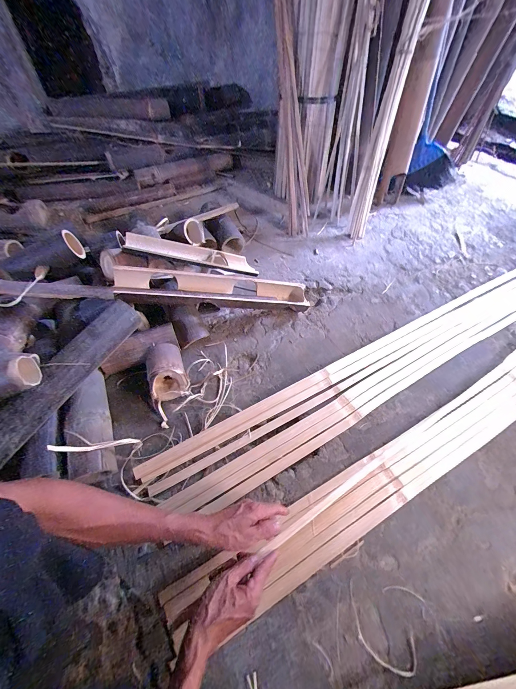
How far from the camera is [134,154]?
1.105 meters

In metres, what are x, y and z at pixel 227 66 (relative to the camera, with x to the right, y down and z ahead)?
(-0.133, -1.199, 1.193)

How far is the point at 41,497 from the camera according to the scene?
344 mm

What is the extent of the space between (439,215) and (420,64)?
1.649 ft

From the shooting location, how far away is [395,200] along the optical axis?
3.792 feet

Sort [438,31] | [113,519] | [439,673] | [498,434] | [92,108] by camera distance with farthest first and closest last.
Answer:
[92,108]
[438,31]
[498,434]
[439,673]
[113,519]

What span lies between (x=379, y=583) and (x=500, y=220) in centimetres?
142.2

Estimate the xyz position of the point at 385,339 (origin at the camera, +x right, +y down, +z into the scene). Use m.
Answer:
(0.361, -0.015, 0.780)

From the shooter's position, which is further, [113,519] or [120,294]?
[120,294]

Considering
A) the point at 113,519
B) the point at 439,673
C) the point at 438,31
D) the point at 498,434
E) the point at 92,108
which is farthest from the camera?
the point at 92,108

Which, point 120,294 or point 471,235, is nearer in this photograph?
point 120,294

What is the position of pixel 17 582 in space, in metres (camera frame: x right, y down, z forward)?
(-0.378, 0.375, 0.435)

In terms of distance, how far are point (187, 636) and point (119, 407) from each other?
0.425 meters

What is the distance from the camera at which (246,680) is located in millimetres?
411

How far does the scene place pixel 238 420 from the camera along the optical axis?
2.016 ft

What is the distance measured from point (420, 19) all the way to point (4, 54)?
1232mm

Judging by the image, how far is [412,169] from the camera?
119.1 cm

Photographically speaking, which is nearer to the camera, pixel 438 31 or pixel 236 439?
pixel 236 439

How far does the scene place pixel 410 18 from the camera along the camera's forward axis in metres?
0.770

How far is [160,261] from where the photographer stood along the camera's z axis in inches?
28.90

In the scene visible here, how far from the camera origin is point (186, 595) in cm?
45.5

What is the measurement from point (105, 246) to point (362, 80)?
3.066 feet

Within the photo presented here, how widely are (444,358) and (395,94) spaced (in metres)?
0.830
